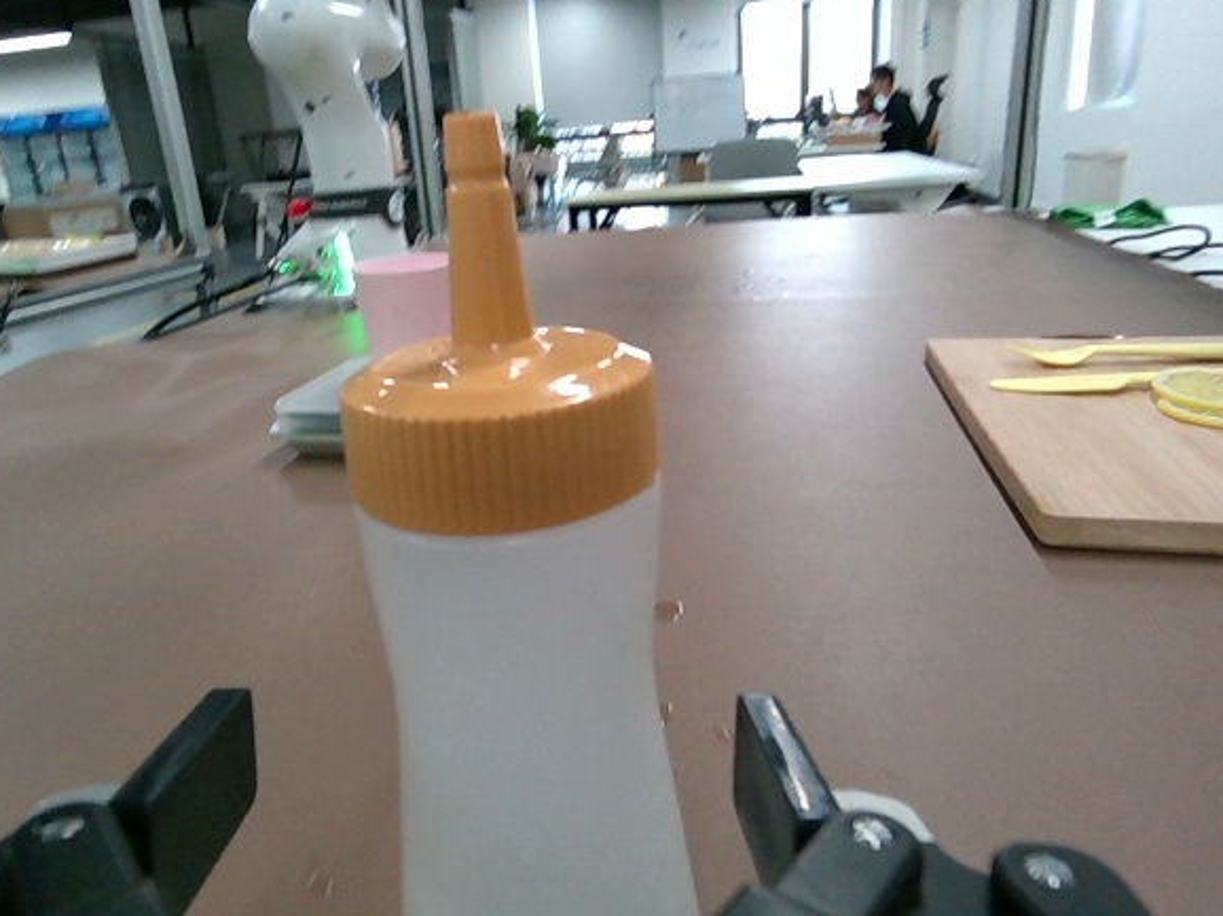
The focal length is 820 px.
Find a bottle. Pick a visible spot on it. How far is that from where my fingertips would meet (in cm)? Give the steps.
Where the fingertips would meet: at (501, 709), depth ≈ 16.4 cm
Bottle: at (500, 441), depth ≈ 11.5 cm
Ahead = object depth - fingertip depth = 11.5 - 16.4 = -4.9 cm
Right of the fingertips ≈ 0.3 cm
Down from the fingertips ≈ -5.6 cm
Straight-line distance = sqrt(ahead^2 + right^2 + down^2) = sqrt((-4.9)^2 + 0.3^2 + (-5.6)^2) = 7.4 cm
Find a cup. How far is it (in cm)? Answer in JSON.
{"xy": [403, 290], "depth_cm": 53.1}
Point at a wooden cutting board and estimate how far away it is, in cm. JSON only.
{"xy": [1103, 472], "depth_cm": 40.8}
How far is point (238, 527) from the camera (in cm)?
46.1
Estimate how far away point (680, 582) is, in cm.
37.2
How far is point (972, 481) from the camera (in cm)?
44.9
